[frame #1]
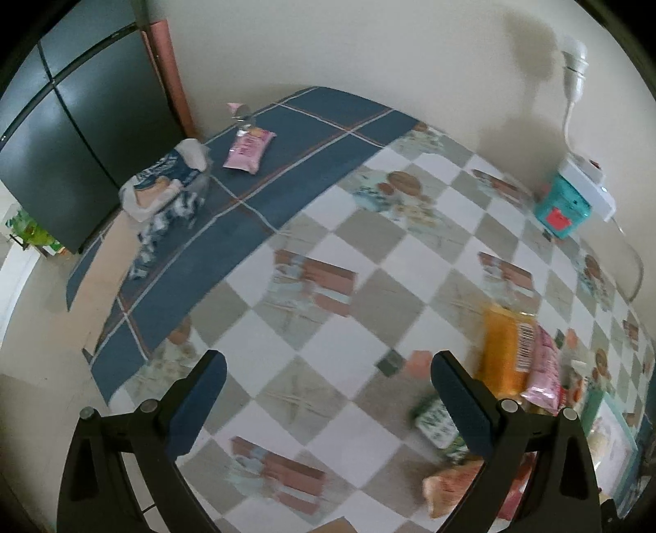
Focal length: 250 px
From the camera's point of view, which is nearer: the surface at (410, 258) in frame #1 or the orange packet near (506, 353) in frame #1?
orange packet near (506, 353) in frame #1
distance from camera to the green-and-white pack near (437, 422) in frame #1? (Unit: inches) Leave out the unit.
6.9
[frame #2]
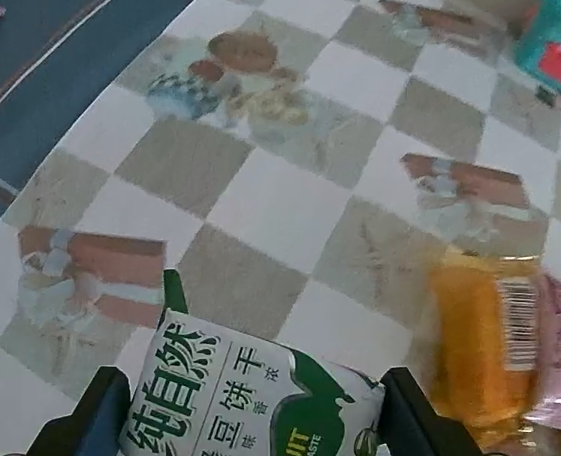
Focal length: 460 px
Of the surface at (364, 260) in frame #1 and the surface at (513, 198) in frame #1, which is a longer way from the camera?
surface at (513, 198) in frame #1
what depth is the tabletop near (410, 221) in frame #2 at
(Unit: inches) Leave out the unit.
10.8
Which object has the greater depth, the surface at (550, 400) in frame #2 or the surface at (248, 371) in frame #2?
surface at (550, 400) in frame #2
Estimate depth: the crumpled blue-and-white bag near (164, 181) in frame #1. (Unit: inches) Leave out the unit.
11.6
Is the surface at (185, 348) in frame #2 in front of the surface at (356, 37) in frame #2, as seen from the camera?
yes
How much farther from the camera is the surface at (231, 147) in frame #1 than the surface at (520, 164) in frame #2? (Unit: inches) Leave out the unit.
2.5
